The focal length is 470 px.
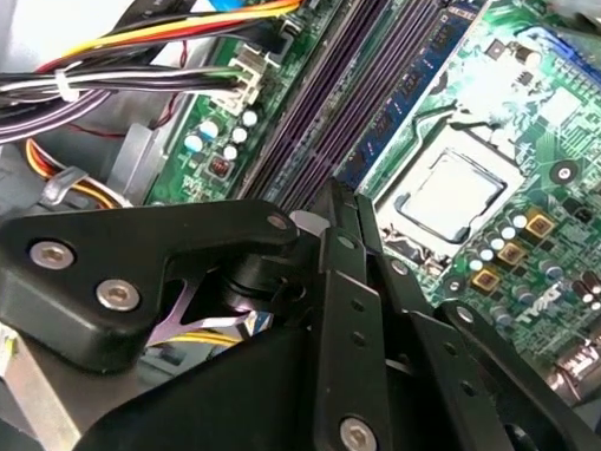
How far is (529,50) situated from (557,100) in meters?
0.03

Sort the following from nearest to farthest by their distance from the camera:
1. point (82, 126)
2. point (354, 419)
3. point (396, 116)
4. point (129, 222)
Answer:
1. point (354, 419)
2. point (129, 222)
3. point (396, 116)
4. point (82, 126)

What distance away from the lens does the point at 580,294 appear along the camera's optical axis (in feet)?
0.79

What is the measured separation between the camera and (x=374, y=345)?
0.08 meters

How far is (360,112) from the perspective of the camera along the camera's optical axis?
20.0 cm

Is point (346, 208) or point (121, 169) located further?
point (121, 169)

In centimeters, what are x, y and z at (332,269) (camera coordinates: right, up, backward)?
(0.7, -1.0, -10.4)

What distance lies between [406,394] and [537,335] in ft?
0.69

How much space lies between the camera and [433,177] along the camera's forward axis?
0.21 meters

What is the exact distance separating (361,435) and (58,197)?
176mm

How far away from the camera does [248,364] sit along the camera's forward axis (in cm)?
7.5

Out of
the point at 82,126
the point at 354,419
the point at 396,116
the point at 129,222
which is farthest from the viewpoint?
the point at 82,126

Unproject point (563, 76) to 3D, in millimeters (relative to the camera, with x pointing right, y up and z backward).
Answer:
(108, 61, -191)

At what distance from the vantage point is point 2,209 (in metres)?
0.19

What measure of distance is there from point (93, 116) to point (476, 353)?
20.3cm

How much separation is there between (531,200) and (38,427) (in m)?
0.21

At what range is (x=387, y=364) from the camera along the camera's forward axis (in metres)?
0.09

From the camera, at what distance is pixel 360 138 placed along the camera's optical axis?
7.34 inches

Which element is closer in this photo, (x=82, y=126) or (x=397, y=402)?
(x=397, y=402)

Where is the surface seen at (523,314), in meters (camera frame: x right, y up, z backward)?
(0.122, -0.049, -0.252)

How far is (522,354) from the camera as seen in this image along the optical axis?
26.5 centimetres

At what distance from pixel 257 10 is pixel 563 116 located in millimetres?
137

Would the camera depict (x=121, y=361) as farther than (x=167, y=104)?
No
